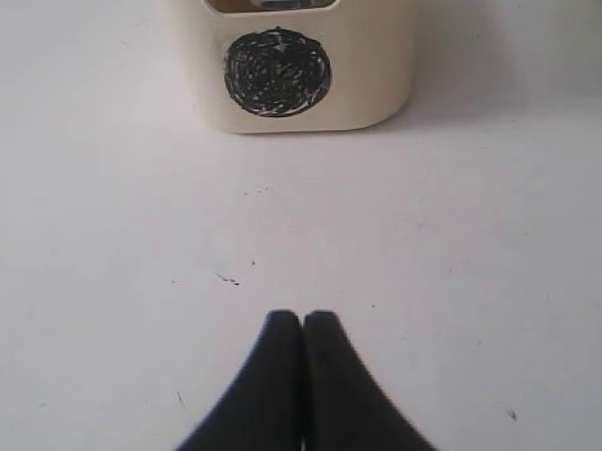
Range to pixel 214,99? I'd estimate 16.2 inches.
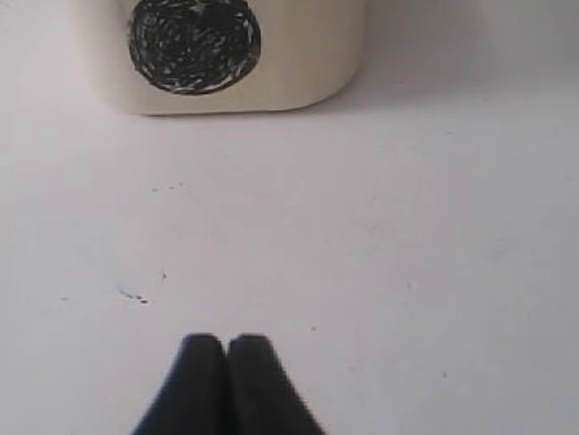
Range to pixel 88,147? I'd estimate 16.2 inches.
